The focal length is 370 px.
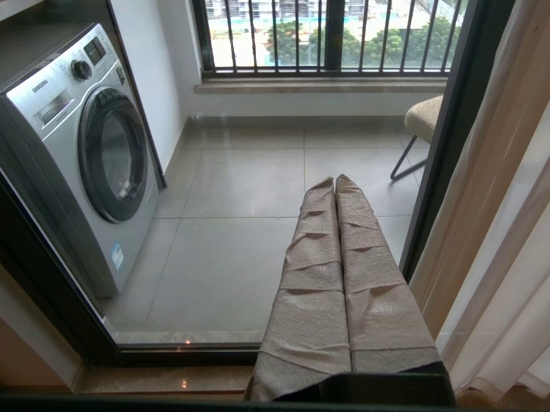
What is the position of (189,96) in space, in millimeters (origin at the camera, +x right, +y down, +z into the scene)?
(-492, -635, 2196)

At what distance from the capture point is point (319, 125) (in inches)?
88.69

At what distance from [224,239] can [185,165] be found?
23.42 inches

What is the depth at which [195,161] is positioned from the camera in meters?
2.057

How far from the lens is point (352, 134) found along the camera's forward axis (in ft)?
7.148

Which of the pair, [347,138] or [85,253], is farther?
[347,138]

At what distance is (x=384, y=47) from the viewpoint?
2089 mm

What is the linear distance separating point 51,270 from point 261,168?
48.29 inches

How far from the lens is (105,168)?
126.4 cm

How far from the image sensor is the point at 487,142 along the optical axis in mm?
445

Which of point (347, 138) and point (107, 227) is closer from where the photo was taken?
point (107, 227)

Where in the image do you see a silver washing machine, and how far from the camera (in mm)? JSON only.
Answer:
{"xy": [85, 149], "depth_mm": 1155}

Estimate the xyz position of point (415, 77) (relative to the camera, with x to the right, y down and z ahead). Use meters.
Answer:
(0.840, -0.766, 2.133)

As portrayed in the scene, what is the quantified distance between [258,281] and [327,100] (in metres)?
1.227

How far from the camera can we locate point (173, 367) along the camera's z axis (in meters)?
1.244

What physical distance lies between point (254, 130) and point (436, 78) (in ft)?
3.713

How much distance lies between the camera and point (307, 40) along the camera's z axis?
2086 mm

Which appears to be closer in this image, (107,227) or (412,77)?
(107,227)
